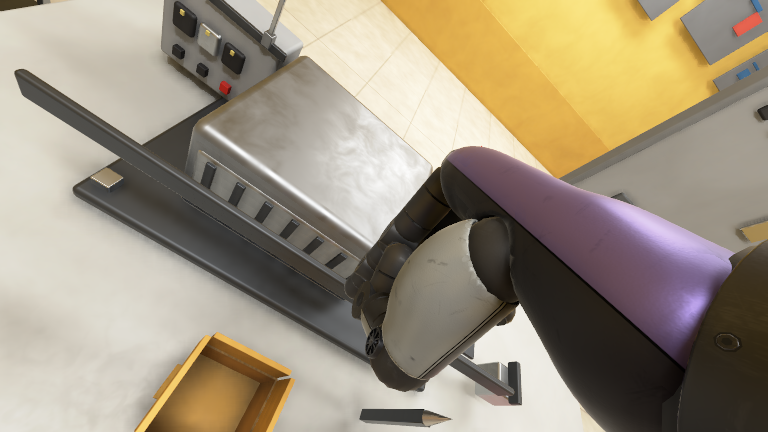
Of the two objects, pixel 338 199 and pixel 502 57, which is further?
pixel 502 57

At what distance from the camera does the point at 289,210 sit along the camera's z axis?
1.609 feet

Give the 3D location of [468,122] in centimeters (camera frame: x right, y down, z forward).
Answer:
(119.3, -132.0, 408.9)

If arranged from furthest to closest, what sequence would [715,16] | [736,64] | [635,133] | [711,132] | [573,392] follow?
1. [635,133]
2. [736,64]
3. [715,16]
4. [711,132]
5. [573,392]

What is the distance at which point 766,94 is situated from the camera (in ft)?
3.415

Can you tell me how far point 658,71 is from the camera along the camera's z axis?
3.961 metres

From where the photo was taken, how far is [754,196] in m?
1.281

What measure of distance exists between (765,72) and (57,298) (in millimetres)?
2044

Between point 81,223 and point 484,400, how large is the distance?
1.022 m

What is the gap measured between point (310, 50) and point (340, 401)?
281.2 centimetres

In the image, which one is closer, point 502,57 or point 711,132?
point 711,132

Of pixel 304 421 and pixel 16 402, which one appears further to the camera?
pixel 304 421

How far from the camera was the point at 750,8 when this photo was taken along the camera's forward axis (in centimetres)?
326.9

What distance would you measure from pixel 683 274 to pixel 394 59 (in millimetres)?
4023

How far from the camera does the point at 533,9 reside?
152.87 inches

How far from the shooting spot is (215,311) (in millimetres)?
550

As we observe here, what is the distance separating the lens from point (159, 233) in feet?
1.734

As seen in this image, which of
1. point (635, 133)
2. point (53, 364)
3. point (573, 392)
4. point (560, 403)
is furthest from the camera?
point (635, 133)

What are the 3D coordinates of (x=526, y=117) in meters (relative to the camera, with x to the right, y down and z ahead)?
(2.352, -1.625, 4.780)

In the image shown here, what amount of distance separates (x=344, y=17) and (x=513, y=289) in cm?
396.3

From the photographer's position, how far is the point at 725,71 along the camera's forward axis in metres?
3.773

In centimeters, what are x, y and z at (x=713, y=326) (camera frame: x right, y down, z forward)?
(7.1, 2.4, 6.3)

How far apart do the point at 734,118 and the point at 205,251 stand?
183.4cm
